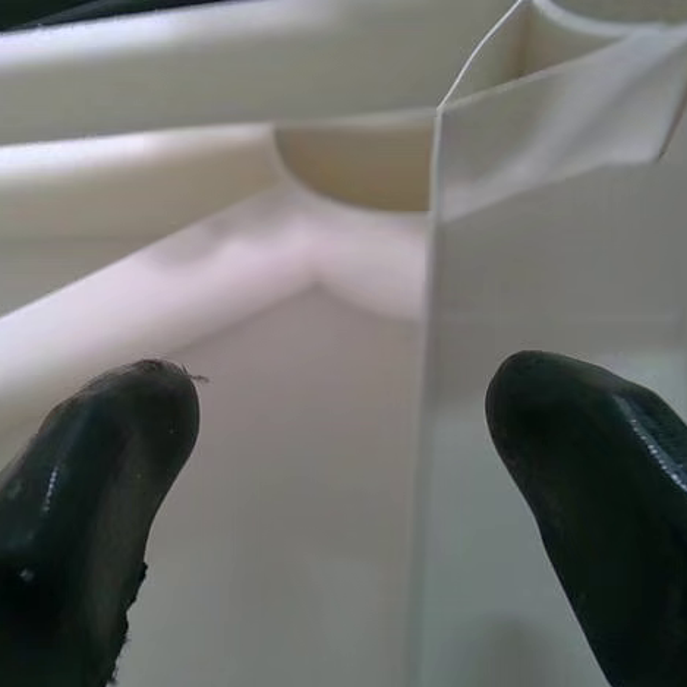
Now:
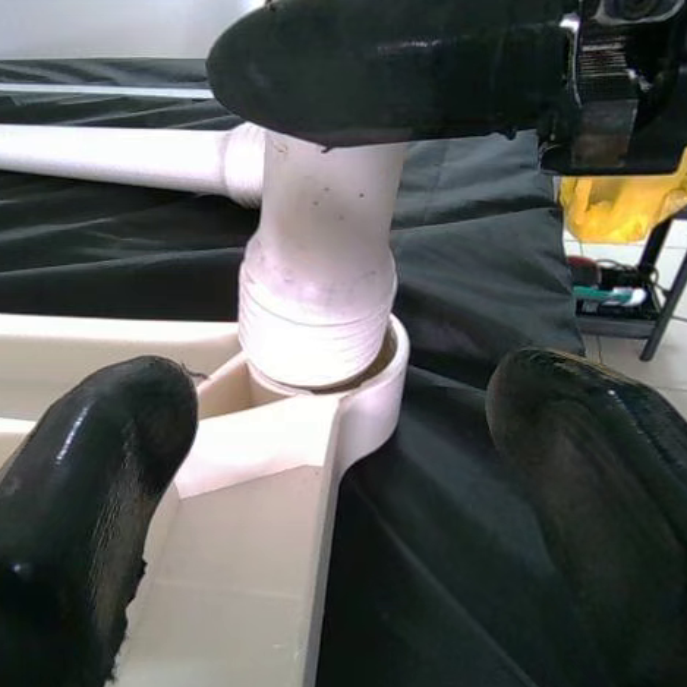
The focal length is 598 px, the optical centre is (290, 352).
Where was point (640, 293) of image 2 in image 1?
out of view
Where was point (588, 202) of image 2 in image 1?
out of view
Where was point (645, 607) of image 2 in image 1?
on the gripper
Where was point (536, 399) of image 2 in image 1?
on the gripper
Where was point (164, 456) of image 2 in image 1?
on the gripper
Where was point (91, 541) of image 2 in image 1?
on the gripper
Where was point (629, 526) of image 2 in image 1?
on the gripper
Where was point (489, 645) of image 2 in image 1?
out of view
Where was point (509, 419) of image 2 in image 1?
on the gripper
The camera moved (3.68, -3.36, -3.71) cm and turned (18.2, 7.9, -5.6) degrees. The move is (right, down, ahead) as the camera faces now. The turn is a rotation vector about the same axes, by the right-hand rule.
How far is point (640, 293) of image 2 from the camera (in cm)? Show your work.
Same point in image 1: out of view, so can't triangulate
Depth by eye ≈ 96.7 cm
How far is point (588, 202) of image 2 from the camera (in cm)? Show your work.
Same point in image 1: out of view, so can't triangulate
Depth by eye ≈ 86.8 cm
